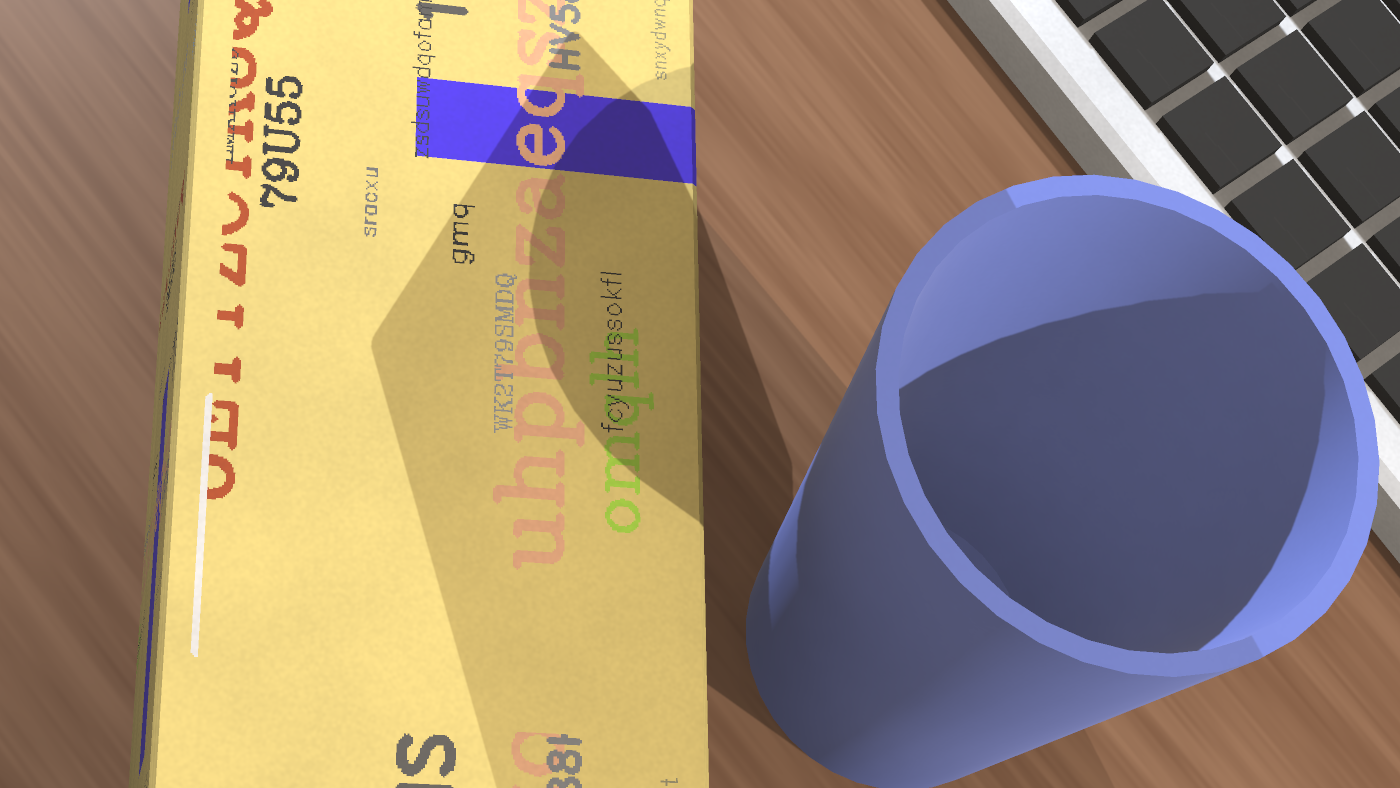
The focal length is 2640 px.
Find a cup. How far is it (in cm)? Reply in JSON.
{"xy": [1071, 476], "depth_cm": 40.5}
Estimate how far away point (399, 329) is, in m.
0.357
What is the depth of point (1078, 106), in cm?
46.1
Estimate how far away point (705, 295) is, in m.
0.442
